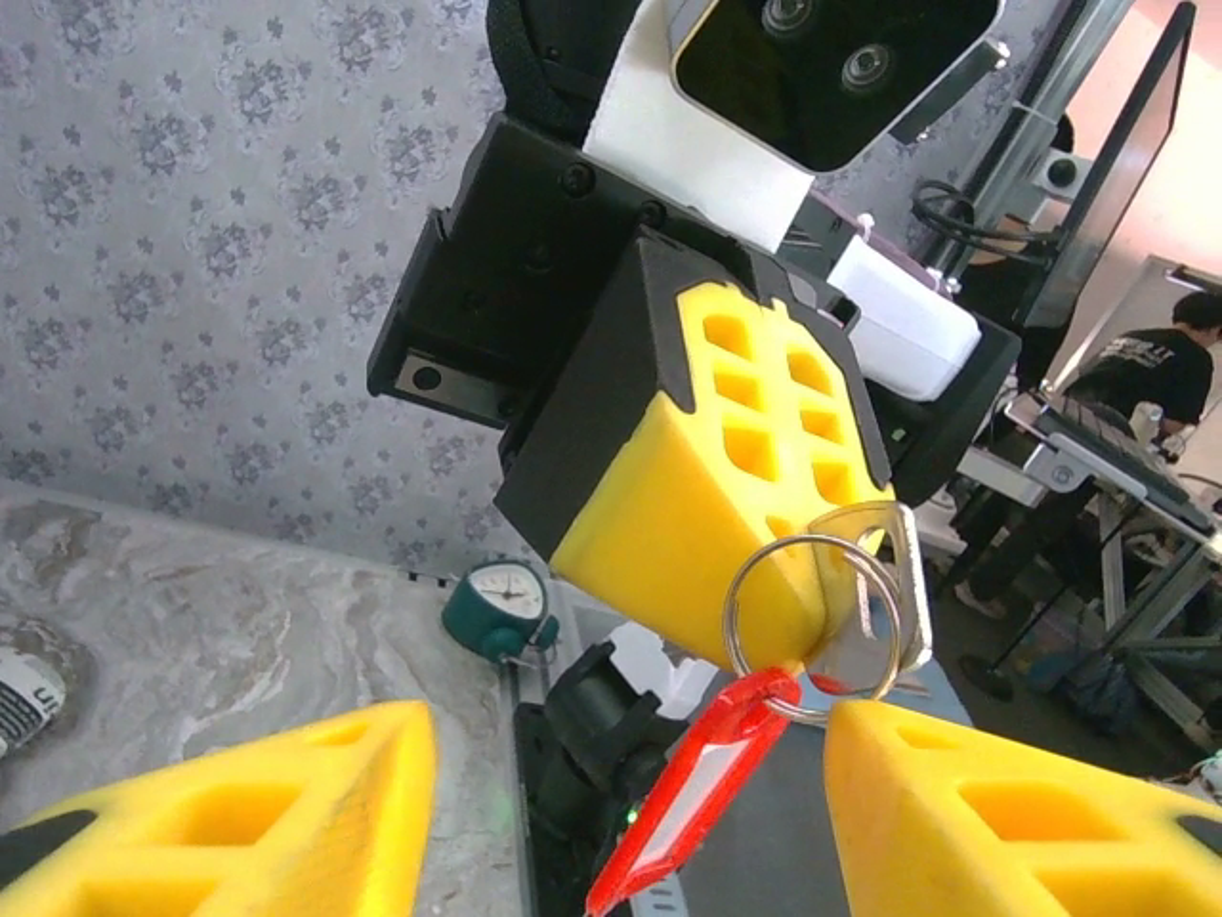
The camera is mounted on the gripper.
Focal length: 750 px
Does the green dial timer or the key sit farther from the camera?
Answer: green dial timer
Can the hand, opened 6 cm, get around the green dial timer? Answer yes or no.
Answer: No
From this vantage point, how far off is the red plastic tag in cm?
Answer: 10.3
